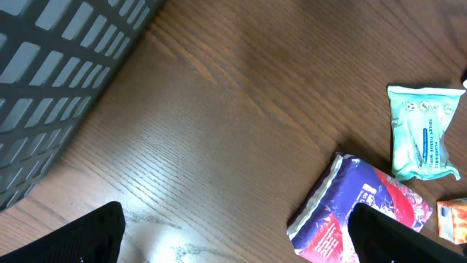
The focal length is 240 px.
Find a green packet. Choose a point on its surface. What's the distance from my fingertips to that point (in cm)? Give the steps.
Where the fingertips would meet: pixel (232, 216), depth ≈ 9.5 cm
Green packet: pixel (424, 107), depth ≈ 30.2 cm
Ahead = object depth - fingertip depth = 30.2 - 9.5 = 20.7 cm
Right of the fingertips ≈ 24.5 cm
Down from the fingertips ≈ -6.6 cm
Distance = √(ahead² + right² + down²) = √(20.7² + 24.5² + (-6.6)²) = 32.7 cm
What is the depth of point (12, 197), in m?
0.23
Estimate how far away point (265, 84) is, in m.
0.30
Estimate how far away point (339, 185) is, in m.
0.27
